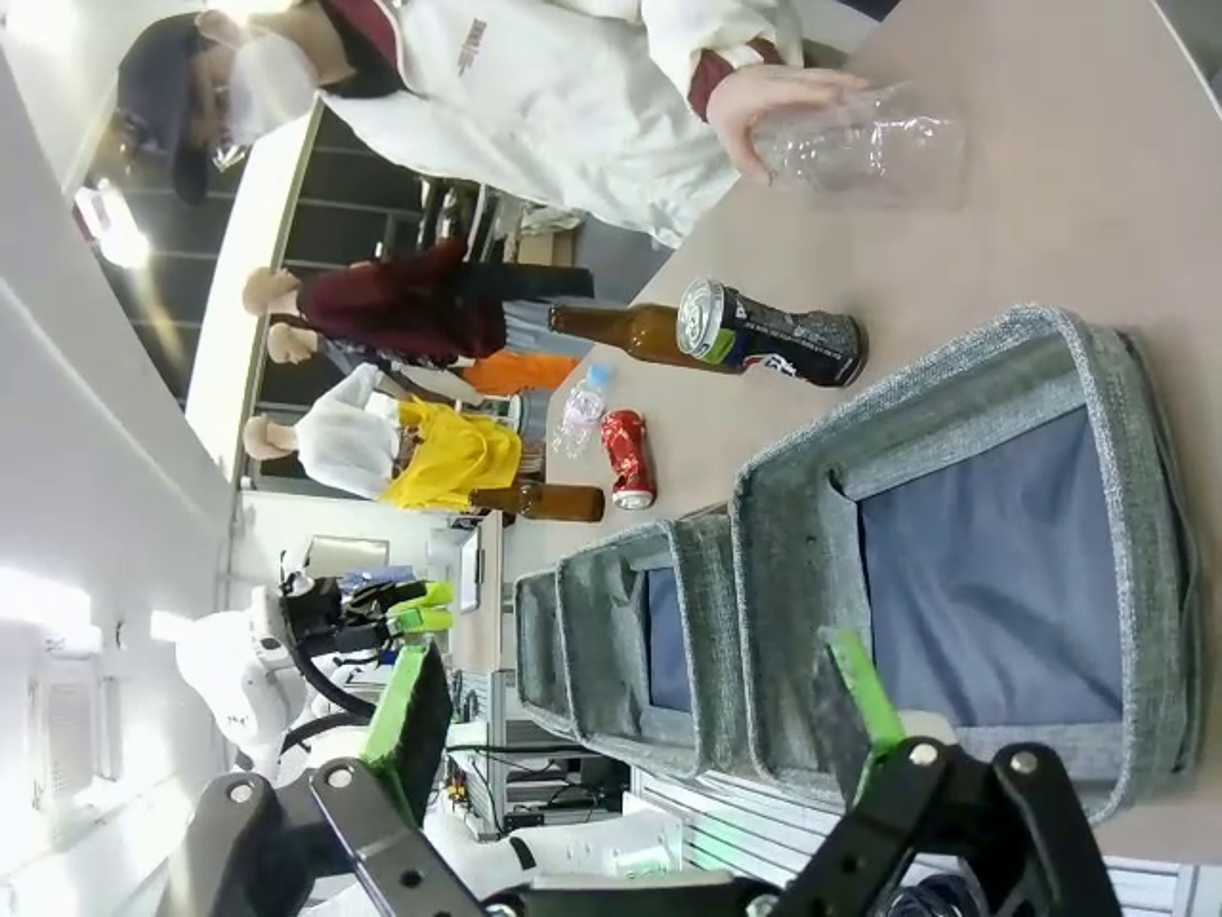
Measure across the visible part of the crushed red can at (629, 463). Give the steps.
Physical size ≈ 12.5 cm
Endpoints: (619, 412), (638, 509)
Size in the image = √((638 - 619)² + (509 - 412)²) = 99 px
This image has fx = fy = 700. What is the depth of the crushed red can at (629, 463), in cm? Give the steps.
Distance from the camera = focal length × physical size / size in the image = 700 × 12.5 / 99 = 88.4 cm
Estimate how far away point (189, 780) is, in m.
3.638
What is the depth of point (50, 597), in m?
2.172
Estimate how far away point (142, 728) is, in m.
2.996
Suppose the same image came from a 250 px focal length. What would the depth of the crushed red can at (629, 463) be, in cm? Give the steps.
Distance from the camera = focal length × physical size / size in the image = 250 × 12.5 / 99 = 31.6 cm
